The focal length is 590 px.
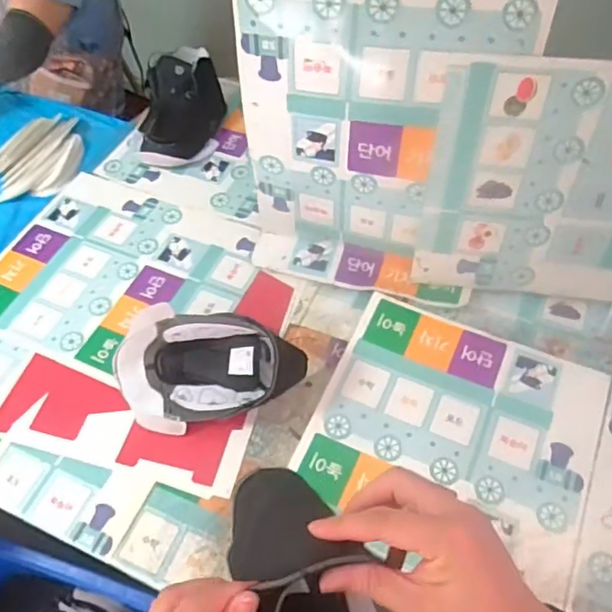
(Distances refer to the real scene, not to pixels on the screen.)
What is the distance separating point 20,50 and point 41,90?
241 mm

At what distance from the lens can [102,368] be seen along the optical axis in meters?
0.970

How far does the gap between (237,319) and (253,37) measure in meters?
0.380

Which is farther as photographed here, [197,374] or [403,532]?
[197,374]

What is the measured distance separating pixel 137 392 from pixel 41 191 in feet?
1.849

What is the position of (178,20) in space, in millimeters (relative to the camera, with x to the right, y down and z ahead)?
(-425, -953, 1976)

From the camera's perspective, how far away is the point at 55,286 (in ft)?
3.540

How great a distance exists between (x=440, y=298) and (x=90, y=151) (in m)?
0.822

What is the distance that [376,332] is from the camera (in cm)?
97.1

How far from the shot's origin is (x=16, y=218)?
119.5 cm

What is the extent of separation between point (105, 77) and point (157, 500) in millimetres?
1250

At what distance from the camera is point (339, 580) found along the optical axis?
0.374 metres

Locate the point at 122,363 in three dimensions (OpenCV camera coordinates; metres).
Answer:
(-0.291, 0.091, 0.938)

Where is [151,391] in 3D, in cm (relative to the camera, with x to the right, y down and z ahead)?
(-24.0, 13.2, 91.8)

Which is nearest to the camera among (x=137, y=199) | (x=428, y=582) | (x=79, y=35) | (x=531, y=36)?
(x=428, y=582)

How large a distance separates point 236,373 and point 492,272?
17.74 inches

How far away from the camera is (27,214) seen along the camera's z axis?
120.2cm

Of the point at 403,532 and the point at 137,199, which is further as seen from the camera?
the point at 137,199

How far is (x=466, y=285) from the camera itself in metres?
1.003

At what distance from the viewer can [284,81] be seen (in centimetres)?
80.9

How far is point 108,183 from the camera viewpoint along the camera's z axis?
1233 millimetres

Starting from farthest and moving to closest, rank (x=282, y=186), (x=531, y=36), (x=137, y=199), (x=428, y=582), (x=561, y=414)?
(x=137, y=199), (x=282, y=186), (x=561, y=414), (x=531, y=36), (x=428, y=582)
